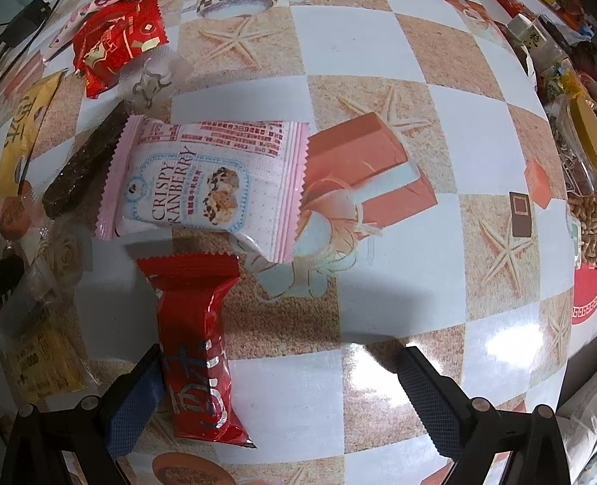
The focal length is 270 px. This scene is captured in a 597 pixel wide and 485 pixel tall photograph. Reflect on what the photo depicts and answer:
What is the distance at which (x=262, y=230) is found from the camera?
0.348 ft

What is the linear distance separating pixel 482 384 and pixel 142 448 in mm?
221

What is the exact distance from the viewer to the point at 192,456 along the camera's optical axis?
11.1 centimetres

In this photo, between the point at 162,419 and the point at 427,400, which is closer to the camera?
the point at 427,400

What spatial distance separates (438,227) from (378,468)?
14.6 centimetres

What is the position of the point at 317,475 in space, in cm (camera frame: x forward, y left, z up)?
(11.3, -1.4, -13.7)

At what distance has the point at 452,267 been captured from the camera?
0.12 meters

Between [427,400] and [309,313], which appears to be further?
[309,313]

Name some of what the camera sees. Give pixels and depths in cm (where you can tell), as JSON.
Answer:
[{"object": "red bar", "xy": [195, 355], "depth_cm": 8.9}, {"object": "pink-edged cranberry crisp packet", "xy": [205, 183]}]

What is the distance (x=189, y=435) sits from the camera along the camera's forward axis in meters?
0.09

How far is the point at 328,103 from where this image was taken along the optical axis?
0.12 metres

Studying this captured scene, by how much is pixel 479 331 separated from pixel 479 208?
0.07 metres

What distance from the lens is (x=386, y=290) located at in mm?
119

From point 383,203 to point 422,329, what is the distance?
65 mm

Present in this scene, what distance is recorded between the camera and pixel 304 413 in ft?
0.38

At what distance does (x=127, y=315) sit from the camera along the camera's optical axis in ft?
0.37

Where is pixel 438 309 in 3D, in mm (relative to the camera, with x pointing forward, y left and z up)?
(119, -72, -32)
